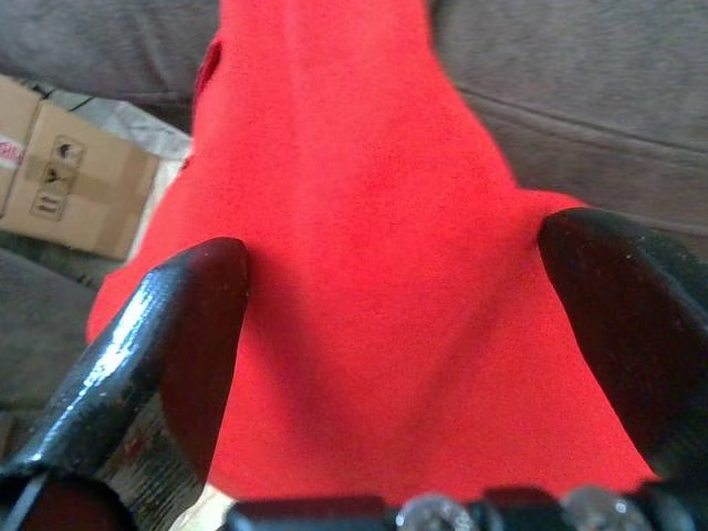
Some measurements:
distance camera the point at column 122, row 326
6.3 cm

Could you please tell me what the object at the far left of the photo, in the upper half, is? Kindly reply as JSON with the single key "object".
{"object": "cardboard box"}

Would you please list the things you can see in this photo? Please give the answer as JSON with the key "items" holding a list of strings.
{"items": ["red fabric", "cardboard box", "grey upholstered surface", "black gripper fingers"]}

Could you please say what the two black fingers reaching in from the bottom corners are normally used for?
Gripping and holding objects

Estimate how far from the lens the cardboard box near column 65, row 183 is.
83.0 cm

depth of the point at column 679, row 357
6.2 cm

The point at column 399, row 312 — depth?
9.6 cm

